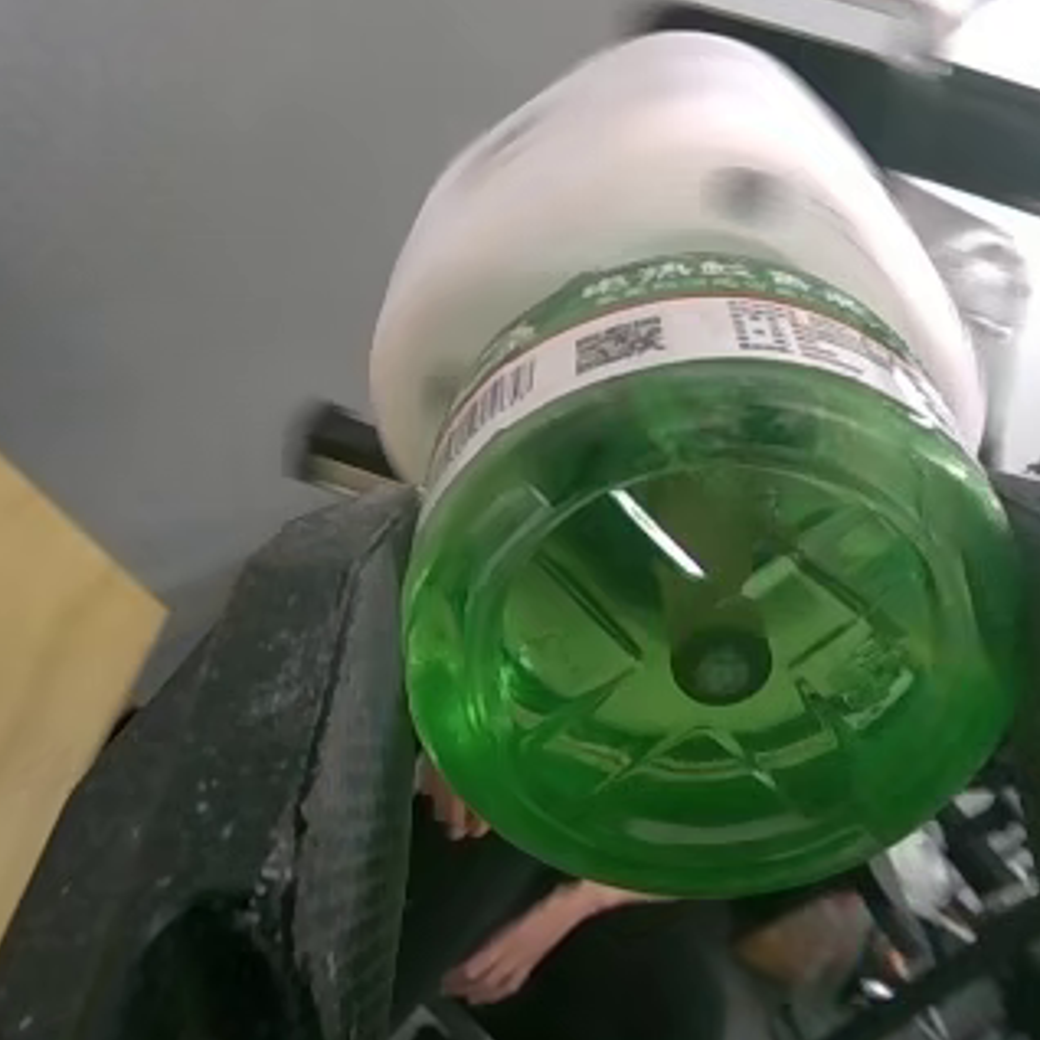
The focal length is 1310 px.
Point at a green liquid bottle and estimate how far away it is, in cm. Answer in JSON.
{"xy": [714, 593], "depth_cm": 8.8}
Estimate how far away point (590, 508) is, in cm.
8.5
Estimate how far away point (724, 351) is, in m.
0.083
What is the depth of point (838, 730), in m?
0.090
